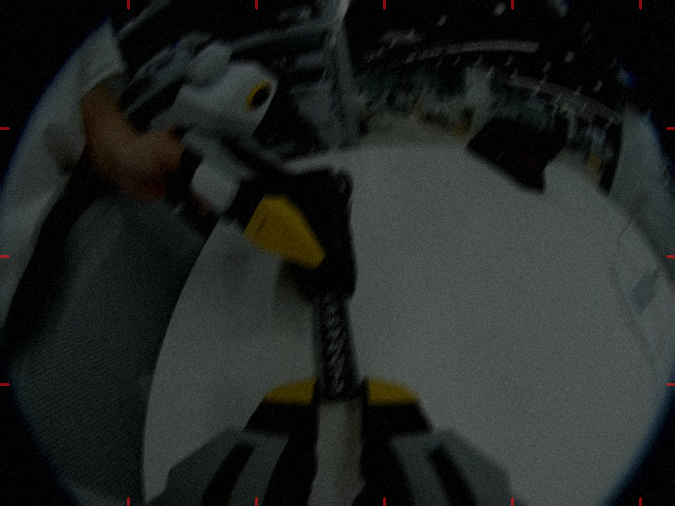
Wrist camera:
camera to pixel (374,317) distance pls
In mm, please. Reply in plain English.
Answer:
About 157 mm.
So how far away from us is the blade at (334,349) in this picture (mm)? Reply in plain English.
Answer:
Approximately 125 mm.
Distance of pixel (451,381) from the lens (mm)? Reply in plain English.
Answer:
It's 117 mm away.
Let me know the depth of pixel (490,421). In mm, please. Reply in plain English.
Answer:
Somewhere near 91 mm.
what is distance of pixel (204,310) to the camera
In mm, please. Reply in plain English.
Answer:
It's 178 mm away.
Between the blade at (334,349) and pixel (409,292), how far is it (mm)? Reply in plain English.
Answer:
Around 77 mm, point to point.
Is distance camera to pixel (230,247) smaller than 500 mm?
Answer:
yes
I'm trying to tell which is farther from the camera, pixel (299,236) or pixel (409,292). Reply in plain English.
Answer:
It's pixel (409,292).
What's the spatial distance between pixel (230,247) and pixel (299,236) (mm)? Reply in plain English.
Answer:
144 mm
